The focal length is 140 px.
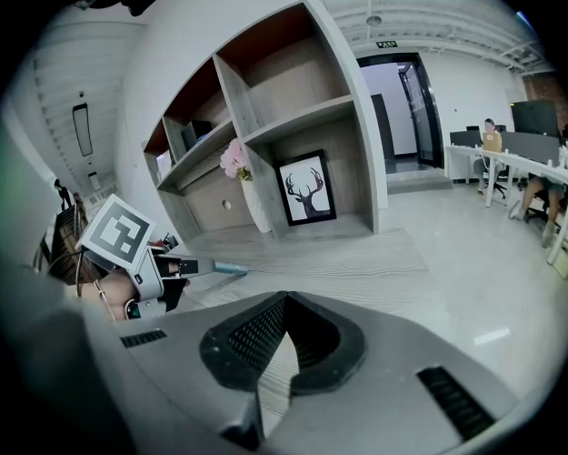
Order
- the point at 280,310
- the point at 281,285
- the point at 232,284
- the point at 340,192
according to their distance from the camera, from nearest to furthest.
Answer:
1. the point at 280,310
2. the point at 281,285
3. the point at 232,284
4. the point at 340,192

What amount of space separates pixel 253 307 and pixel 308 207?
359 mm

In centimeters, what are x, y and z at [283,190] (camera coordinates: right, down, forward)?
(-0.3, -11.5, 41.7)

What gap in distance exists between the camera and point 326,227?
1.194ft

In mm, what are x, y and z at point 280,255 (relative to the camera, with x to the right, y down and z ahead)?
(-9, 65, 317)

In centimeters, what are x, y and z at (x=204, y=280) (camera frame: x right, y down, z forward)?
(-20.1, 13.5, 31.0)

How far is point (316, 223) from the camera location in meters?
0.408

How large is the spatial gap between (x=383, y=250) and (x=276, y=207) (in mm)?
287

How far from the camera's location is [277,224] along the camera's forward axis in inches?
15.32

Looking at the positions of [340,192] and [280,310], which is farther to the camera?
[340,192]

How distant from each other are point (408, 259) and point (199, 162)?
730mm

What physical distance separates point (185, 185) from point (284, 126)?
63.3 centimetres

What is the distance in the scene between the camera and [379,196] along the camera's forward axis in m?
0.344

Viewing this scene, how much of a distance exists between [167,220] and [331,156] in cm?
153.0

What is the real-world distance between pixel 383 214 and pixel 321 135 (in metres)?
0.278

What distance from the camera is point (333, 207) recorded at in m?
0.383

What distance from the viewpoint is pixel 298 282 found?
228 millimetres

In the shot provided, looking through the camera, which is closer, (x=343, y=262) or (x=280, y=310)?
(x=280, y=310)

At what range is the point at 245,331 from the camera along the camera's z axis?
6.3cm

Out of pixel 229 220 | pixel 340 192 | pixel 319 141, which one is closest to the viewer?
pixel 319 141

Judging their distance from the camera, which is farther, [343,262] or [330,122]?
[330,122]

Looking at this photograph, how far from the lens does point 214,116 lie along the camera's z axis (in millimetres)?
399

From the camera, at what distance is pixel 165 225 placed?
3.985 ft
